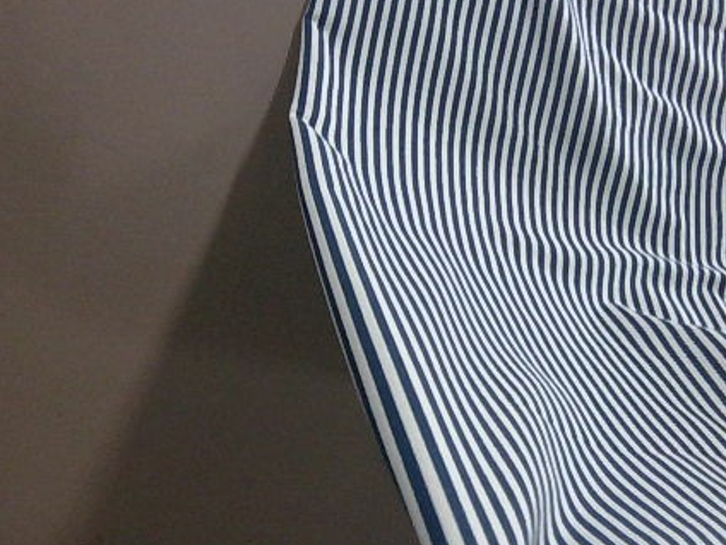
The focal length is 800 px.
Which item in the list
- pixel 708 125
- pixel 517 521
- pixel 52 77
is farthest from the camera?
pixel 708 125

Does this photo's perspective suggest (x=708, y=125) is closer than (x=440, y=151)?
No

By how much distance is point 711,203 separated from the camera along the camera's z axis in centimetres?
38.2

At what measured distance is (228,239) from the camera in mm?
343

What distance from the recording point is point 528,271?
1.146 feet

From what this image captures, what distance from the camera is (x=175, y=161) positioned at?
13.43 inches

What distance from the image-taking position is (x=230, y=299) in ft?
1.119

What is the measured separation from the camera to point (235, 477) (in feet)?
1.117

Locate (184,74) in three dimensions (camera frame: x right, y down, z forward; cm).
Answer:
(-7.5, -8.4, 34.3)

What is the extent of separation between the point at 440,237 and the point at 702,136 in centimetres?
15.2

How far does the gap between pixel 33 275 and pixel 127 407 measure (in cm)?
6.3

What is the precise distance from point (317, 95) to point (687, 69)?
0.188 metres

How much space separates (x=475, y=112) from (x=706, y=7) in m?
0.144

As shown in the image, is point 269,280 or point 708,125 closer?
point 269,280

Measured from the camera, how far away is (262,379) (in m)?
0.342

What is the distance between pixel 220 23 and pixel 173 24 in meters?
0.019

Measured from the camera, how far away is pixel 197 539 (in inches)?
13.28

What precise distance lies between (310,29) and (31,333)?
166 millimetres

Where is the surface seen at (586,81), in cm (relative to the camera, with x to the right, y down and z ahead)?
(10.1, -8.7, 35.3)

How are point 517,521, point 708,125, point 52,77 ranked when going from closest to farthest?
point 517,521 < point 52,77 < point 708,125

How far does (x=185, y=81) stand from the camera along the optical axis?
343 millimetres

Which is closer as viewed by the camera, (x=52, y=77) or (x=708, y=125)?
(x=52, y=77)

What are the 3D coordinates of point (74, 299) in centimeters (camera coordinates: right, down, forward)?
(-11.3, 1.0, 32.7)
